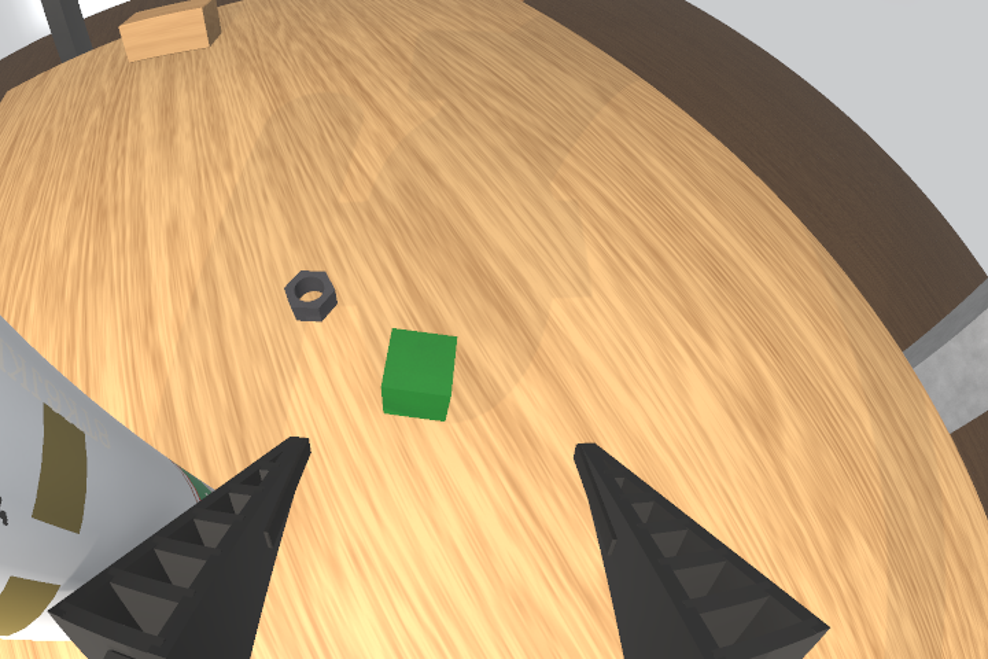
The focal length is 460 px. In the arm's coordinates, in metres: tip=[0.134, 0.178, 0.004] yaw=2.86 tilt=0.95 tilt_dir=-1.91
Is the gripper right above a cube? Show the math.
Cube: at (419, 375)
Going straight down, the gripper lands at: (429, 497)
Offset right in the image ≈ -0.005 m
Offset up in the image ≈ 0.037 m
Image right, in the arm's axes = (cos(yaw), sin(yaw)) = (cos(2.86), sin(2.86)) = (-0.961, 0.278)
Image up, in the arm's axes = (-sin(yaw), cos(yaw)) = (-0.278, -0.961)
Move = offset right × image right + offset up × image up = -0.005 × (-0.961, 0.278) + 0.037 × (-0.278, -0.961) = (-0.005, -0.037) m
Goal = tip + move = (0.134, 0.178) + (-0.005, -0.037) = (0.129, 0.141) m
Distance to move = √((-0.005)² + (-0.037)²) = 0.037 m
Lined up (within 0.02 m)? 0.037 ≥ 0.02, so no
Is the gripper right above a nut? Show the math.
Nut: at (308, 286)
Going straight down, the gripper lands at: (429, 497)
Offset right in the image ≈ -0.056 m
Offset up in the image ≈ 0.086 m
Image right, in the arm's axes = (cos(yaw), sin(yaw)) = (cos(2.86), sin(2.86)) = (-0.961, 0.278)
Image up, in the arm's axes = (-sin(yaw), cos(yaw)) = (-0.278, -0.961)
Move = offset right × image right + offset up × image up = -0.056 × (-0.961, 0.278) + 0.086 × (-0.278, -0.961) = (0.030, -0.098) m
Goal = tip + move = (0.134, 0.178) + (0.030, -0.098) = (0.164, 0.080) m
Distance to move = √(0.030² + (-0.098)²) = 0.102 m
Lined up (within 0.02 m)? 0.102 ≥ 0.02, so no
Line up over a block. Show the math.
Block: at (170, 29)
Going straight down, the gripper lands at: (429, 497)
Offset right in the image ≈ -0.258 m
Offset up in the image ≈ 0.364 m
Image right, in the arm's axes = (cos(yaw), sin(yaw)) = (cos(2.86), sin(2.86)) = (-0.961, 0.278)
Image up, in the arm's axes = (-sin(yaw), cos(yaw)) = (-0.278, -0.961)
Move = offset right × image right + offset up × image up = -0.258 × (-0.961, 0.278) + 0.364 × (-0.278, -0.961) = (0.147, -0.422) m
Goal = tip + move = (0.134, 0.178) + (0.147, -0.422) = (0.281, -0.244) m
Distance to move = √(0.147² + (-0.422)²) = 0.447 m
Lined up already (within 0.02 m)? 0.447 ≥ 0.02, so no
